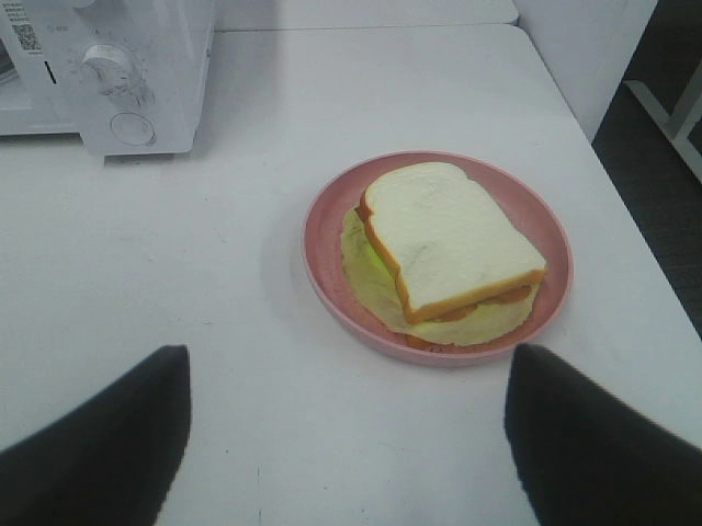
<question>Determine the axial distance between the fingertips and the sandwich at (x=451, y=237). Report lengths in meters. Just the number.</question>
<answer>0.280</answer>
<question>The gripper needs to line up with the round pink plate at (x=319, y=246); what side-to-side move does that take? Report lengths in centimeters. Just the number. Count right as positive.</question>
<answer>-1.9</answer>
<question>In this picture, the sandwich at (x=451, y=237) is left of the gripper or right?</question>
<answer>right</answer>
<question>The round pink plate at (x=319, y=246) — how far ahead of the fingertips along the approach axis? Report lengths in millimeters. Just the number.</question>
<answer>317</answer>
